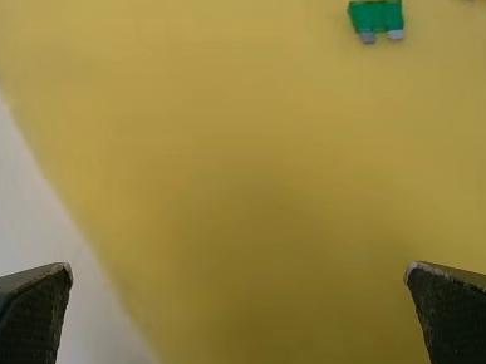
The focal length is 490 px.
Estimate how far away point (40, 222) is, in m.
0.16
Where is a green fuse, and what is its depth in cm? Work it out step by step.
Position in the image: (376, 16)
Endpoints: (351, 22), (404, 20)
Size in pixels = √((404 − 351)² + (22 − 20)²) = 53 px
Real size ≈ 1.9 cm
Distance from the camera = focal length × real size ÷ size in pixels = 490 × 1.9 ÷ 53 = 17.6 cm
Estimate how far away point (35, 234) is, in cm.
15.6
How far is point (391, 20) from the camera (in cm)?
17.8
